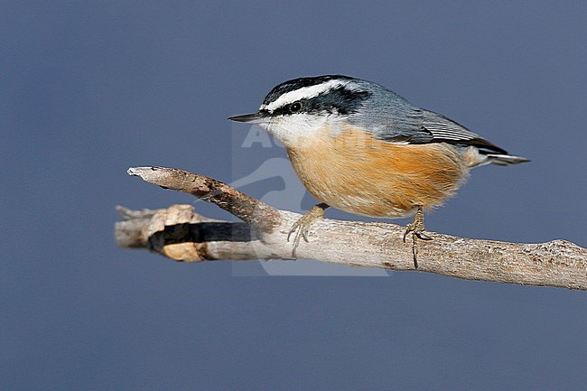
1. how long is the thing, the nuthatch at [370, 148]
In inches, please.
4.3
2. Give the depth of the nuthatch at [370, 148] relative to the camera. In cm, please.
39.9
